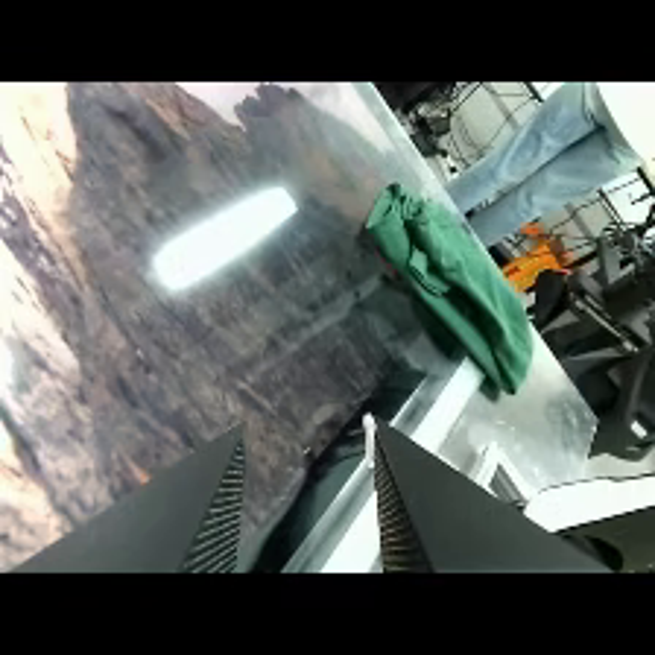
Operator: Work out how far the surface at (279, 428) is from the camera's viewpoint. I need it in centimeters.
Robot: The surface at (279, 428) sits about 69.6 centimeters away.
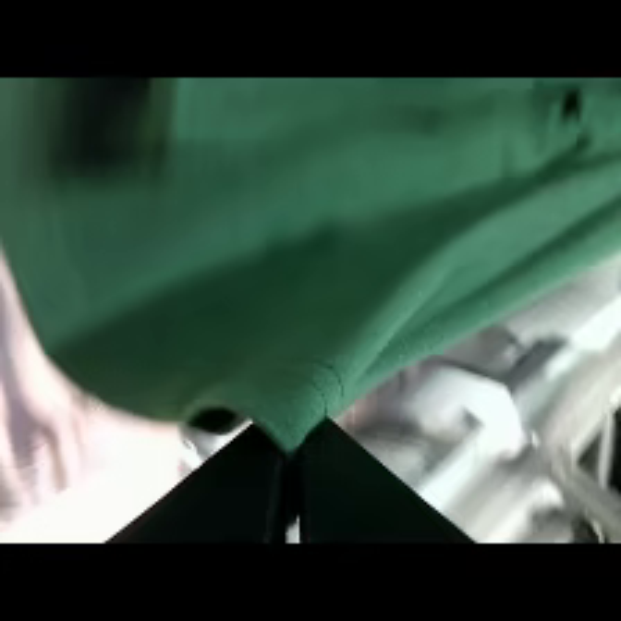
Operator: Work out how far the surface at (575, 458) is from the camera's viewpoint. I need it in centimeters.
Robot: The surface at (575, 458) sits about 62.2 centimeters away.
